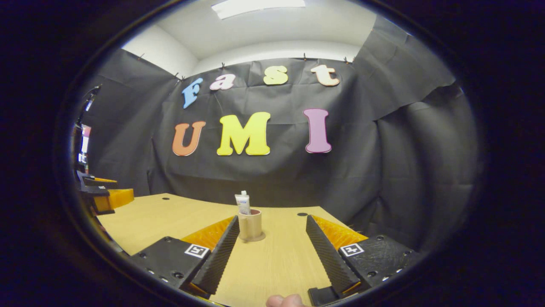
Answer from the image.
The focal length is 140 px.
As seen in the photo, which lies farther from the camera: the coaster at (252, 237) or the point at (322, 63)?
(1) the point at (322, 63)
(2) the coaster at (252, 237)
1
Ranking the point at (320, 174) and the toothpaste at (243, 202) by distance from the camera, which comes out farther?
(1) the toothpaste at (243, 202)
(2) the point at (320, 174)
2
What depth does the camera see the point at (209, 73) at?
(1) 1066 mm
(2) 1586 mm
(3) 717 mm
1
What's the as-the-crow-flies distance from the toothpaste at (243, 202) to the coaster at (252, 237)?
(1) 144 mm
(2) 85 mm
1
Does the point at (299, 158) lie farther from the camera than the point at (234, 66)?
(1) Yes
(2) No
2
